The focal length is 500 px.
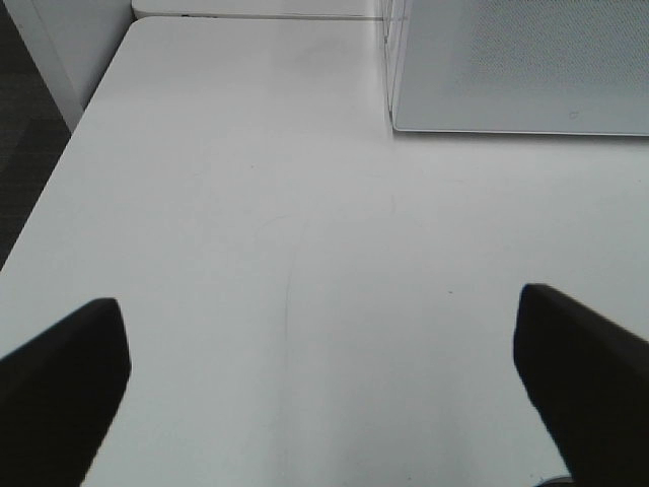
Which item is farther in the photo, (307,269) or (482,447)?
(307,269)

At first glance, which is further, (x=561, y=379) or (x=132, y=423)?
(x=132, y=423)

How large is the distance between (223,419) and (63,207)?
265 mm

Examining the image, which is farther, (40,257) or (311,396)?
(40,257)

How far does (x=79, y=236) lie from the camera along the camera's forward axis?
17.88 inches

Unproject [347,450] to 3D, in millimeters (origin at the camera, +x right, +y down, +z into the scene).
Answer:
(16, 153, 335)

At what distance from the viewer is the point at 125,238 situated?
452mm

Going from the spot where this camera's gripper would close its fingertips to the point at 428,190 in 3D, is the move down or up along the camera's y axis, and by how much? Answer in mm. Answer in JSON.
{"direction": "up", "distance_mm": 62}

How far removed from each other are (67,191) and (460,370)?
1.298 ft

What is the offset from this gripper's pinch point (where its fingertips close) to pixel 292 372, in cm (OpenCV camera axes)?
(-2.2, 8.0, 24.9)

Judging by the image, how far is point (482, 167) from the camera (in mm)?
512

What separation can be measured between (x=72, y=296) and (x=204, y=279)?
10.6 cm

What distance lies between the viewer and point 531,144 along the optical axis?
0.54 m

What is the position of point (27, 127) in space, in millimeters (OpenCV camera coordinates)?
(-940, -299, 1611)

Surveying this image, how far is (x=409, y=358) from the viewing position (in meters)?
0.38

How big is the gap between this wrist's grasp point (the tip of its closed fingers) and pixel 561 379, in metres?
0.05

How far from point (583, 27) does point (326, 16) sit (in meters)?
0.38

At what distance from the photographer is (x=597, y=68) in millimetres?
463

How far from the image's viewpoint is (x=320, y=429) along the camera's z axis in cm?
34.4

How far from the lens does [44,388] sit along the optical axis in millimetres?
89

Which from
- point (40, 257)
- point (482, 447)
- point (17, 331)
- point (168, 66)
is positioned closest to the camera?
point (482, 447)

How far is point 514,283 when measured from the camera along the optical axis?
421 mm

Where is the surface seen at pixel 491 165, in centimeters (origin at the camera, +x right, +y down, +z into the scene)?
(17.2, -5.7, 51.3)

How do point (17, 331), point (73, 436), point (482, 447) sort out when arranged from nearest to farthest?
point (73, 436) < point (482, 447) < point (17, 331)

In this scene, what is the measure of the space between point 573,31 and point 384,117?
0.20 metres

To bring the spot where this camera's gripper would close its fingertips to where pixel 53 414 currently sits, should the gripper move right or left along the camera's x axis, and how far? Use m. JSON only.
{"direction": "left", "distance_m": 0.049}

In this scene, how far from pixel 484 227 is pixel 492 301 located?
0.259ft
